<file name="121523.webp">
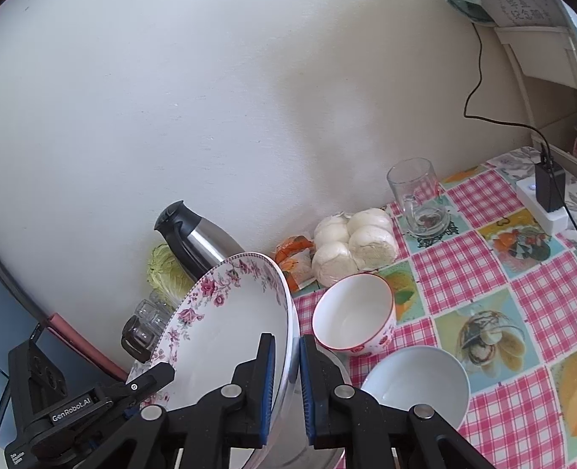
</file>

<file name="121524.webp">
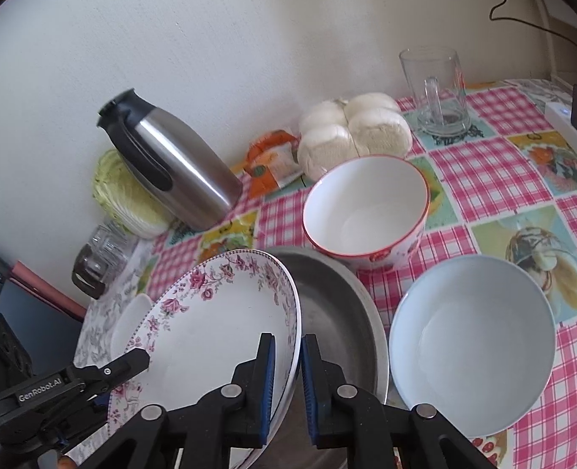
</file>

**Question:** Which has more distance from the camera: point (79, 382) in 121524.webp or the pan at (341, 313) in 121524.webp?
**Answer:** The pan at (341, 313) in 121524.webp.

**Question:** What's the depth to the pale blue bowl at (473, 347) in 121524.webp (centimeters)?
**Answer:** 13.2 cm.

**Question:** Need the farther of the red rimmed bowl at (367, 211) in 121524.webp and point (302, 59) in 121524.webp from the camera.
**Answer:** Point (302, 59) in 121524.webp.

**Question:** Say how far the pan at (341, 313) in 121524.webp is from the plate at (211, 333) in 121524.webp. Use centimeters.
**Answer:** 10.6 cm.

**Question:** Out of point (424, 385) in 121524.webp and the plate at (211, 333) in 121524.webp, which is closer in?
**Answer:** Point (424, 385) in 121524.webp.

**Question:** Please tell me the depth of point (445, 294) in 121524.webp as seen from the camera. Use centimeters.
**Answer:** 15.3 cm.

